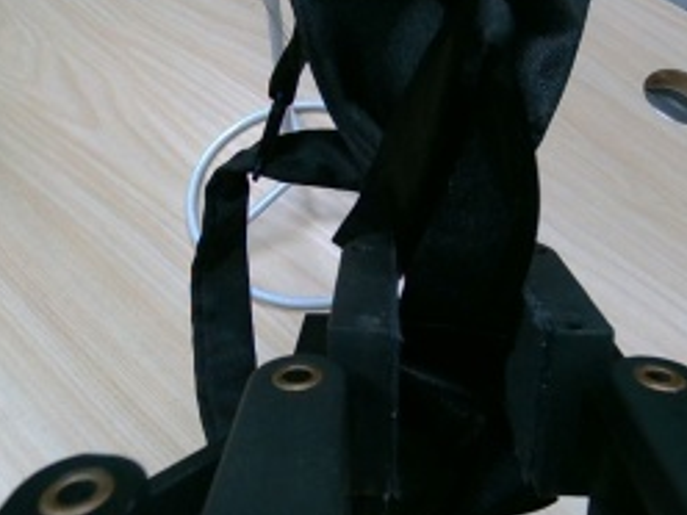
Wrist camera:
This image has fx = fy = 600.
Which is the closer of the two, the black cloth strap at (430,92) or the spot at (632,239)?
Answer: black cloth strap at (430,92)
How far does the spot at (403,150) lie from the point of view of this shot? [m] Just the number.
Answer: 0.091
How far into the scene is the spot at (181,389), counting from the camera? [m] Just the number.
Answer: 0.295
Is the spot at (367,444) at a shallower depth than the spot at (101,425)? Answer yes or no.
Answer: yes
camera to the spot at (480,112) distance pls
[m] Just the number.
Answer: 0.082
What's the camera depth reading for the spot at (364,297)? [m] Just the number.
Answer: 0.083
